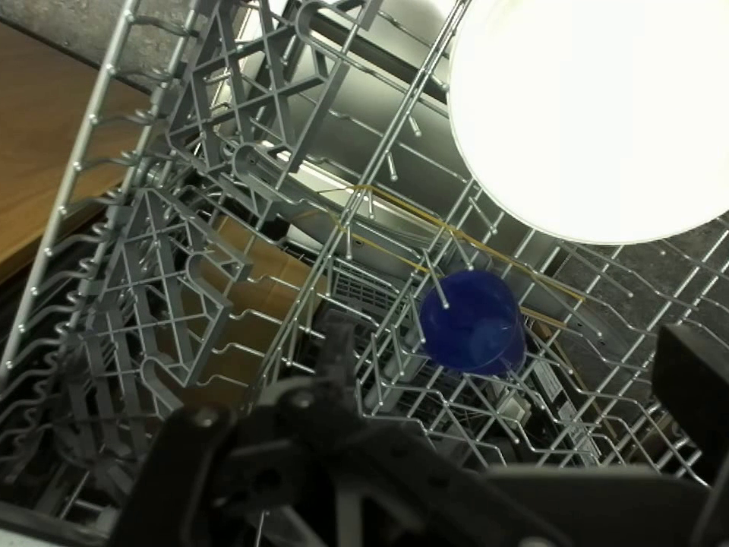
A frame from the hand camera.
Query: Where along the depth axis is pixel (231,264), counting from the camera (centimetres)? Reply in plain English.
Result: The camera is separated from pixel (231,264) by 30.3 centimetres.
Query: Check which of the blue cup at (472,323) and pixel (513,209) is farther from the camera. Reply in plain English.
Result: For the blue cup at (472,323) versus pixel (513,209), the deeper object is the blue cup at (472,323).
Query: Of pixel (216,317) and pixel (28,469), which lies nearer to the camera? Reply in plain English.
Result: Measured from the camera, the closer of pixel (216,317) and pixel (28,469) is pixel (216,317).
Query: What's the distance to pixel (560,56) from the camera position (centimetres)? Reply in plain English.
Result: Judging by eye, pixel (560,56) is 30.1 centimetres from the camera.
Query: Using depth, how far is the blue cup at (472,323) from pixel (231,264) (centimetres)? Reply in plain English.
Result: The 3D distance between the blue cup at (472,323) and pixel (231,264) comes to 18.8 centimetres.
